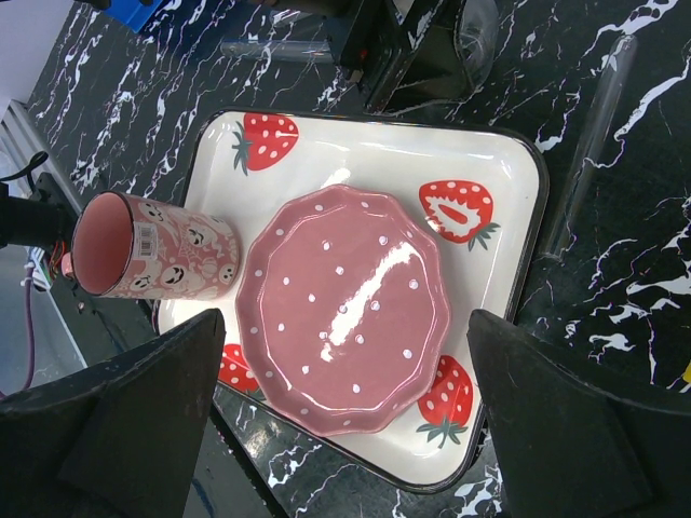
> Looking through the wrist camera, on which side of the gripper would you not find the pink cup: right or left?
right
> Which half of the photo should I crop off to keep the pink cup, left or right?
right
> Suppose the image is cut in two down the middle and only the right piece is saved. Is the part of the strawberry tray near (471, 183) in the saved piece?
yes
